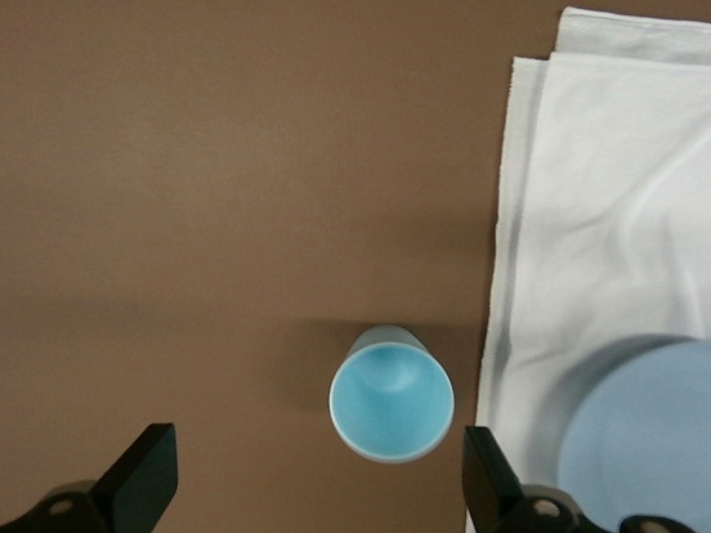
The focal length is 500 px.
The spot at pixel (98, 7) lies at roughly 35.4 centimeters from the camera.
Going straight from the spot at pixel (425, 511) to the spot at pixel (9, 325) covers 36.2 centimeters.
The spot at pixel (130, 294) and the spot at pixel (92, 337) are 4.8 centimeters apart.
The camera sees the spot at pixel (622, 184) at a depth of 36.4 centimeters.
